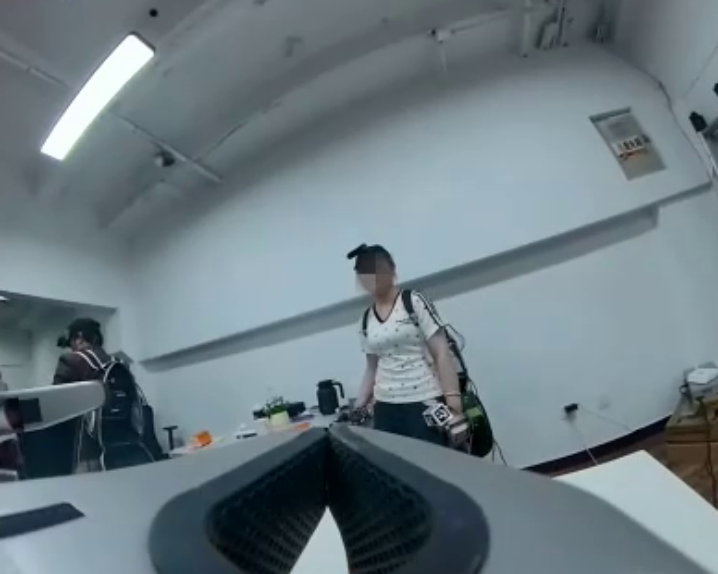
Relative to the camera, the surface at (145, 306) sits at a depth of 2.59 m.
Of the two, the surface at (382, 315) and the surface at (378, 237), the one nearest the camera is the surface at (382, 315).
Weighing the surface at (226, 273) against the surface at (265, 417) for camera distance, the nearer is the surface at (265, 417).
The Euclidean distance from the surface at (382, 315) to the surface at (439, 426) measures 0.55 m.
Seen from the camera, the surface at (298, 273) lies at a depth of 2.14 m.
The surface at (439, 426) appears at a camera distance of 1.01 m.
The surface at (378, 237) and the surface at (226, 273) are 1.38 m apart.
